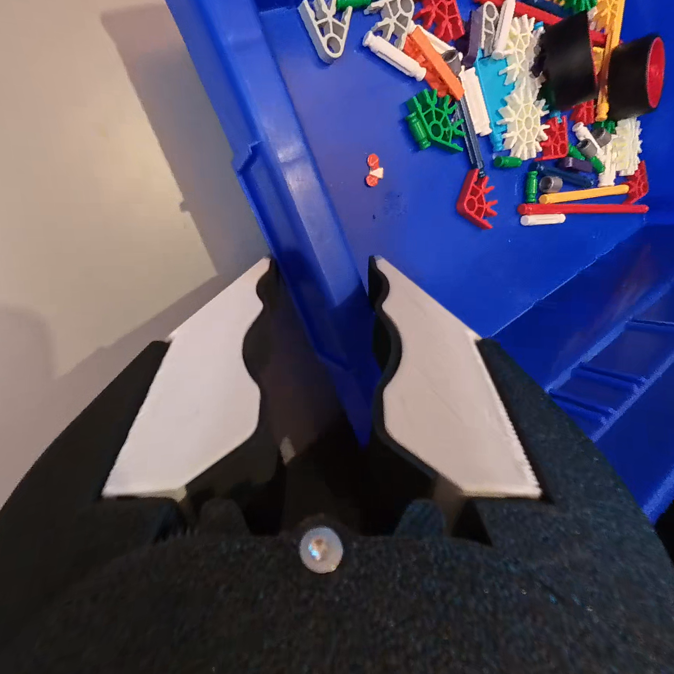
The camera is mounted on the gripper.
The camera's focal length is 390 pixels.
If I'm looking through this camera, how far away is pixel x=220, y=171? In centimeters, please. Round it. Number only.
15

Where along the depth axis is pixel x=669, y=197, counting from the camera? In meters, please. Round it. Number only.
0.28

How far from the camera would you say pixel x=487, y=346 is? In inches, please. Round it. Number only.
4

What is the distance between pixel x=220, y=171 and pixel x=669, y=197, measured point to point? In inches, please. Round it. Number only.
13

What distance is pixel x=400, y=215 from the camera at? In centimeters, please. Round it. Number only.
19

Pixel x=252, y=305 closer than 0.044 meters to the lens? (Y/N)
N

